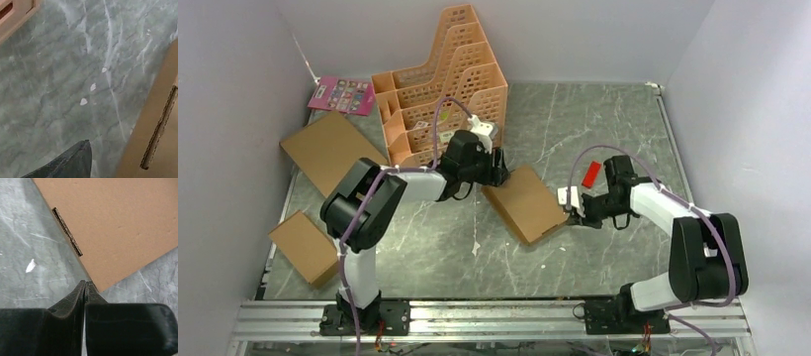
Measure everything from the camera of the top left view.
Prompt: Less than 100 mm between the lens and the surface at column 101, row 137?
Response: no

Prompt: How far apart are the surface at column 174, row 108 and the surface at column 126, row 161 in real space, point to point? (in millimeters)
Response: approximately 42 mm

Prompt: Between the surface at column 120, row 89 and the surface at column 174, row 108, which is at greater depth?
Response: the surface at column 120, row 89

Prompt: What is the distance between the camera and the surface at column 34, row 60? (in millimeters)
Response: approximately 183 mm

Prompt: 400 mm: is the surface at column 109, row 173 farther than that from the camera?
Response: no

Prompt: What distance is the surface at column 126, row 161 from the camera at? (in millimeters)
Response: approximately 173 mm

